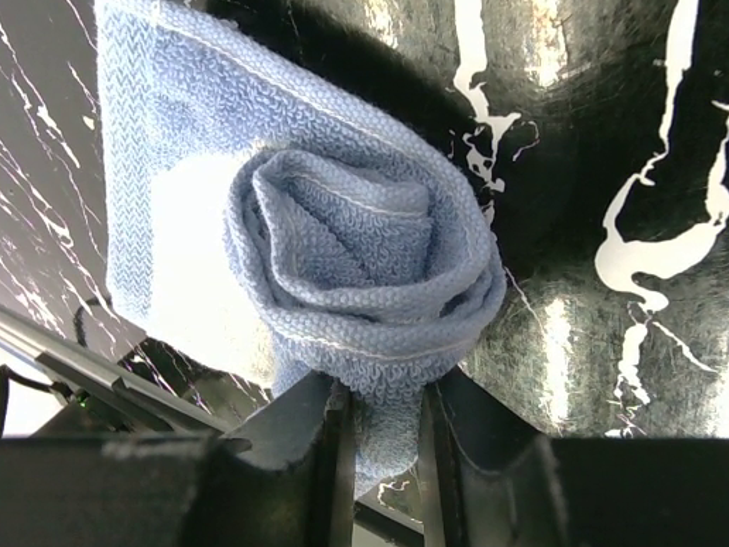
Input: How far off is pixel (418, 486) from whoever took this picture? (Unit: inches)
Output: 9.4
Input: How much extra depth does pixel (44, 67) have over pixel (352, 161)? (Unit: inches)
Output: 3.2
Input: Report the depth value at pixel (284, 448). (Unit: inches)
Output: 2.9
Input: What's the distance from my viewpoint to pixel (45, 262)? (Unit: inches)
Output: 13.5
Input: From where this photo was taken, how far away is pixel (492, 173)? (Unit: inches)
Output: 4.5
